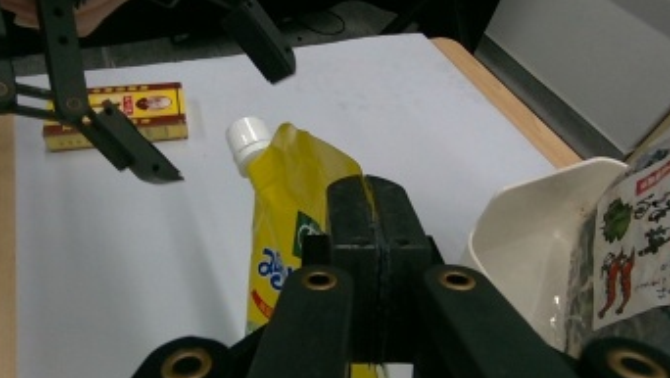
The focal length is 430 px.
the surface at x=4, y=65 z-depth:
5.6 inches
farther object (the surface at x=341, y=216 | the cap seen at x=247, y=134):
The cap seen at x=247, y=134
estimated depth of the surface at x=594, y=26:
52.2 inches
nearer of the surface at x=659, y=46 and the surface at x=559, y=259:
The surface at x=559, y=259
